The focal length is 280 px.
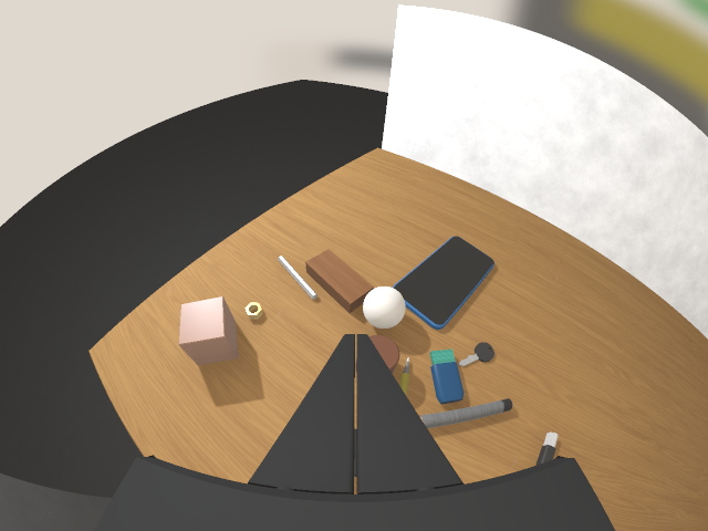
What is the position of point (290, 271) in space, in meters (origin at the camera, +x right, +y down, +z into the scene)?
(-0.075, 0.007, 0.321)

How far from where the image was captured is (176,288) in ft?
0.97

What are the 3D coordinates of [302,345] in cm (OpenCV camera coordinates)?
(-5.1, 7.9, 26.3)

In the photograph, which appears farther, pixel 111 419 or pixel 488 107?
pixel 111 419

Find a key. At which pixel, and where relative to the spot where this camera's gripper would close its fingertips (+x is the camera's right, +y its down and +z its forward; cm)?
[479,354], offset (13.1, 5.1, 10.3)

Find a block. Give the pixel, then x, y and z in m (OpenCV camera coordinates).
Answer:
(339, 280), at (-0.016, 0.016, 0.301)

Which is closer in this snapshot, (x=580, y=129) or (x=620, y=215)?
(x=580, y=129)

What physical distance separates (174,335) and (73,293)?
1.62 m

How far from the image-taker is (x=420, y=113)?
1.739ft

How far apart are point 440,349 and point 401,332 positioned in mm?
46

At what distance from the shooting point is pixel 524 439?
197 millimetres

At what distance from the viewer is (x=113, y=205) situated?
5.244ft

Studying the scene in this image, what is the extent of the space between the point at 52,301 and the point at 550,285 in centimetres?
220.3

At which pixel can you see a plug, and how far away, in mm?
(446,376), 236 mm

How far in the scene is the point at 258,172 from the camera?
1.90m

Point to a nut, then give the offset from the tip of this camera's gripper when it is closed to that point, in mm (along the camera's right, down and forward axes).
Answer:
(257, 313), offset (-102, 8, 116)

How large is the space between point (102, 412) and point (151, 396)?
3.411 feet

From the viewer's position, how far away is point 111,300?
1.03m

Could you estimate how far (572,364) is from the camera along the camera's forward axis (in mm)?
251

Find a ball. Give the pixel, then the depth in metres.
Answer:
(384, 306), 0.254 metres

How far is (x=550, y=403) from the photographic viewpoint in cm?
22.1

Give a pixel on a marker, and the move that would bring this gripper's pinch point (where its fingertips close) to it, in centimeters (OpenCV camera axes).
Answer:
(466, 414), offset (9.9, 9.0, 5.0)

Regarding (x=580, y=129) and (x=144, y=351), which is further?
(x=580, y=129)
